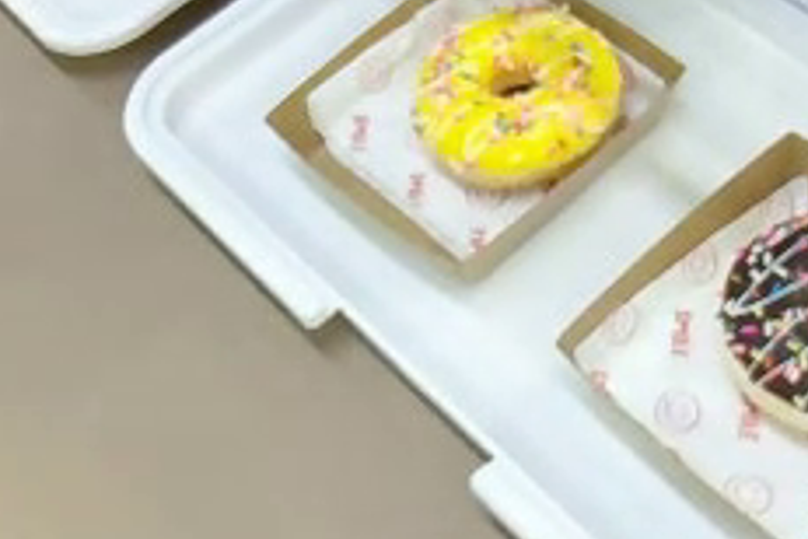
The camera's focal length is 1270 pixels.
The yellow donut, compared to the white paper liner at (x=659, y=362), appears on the left side in the image.
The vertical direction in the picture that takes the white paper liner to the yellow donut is up.
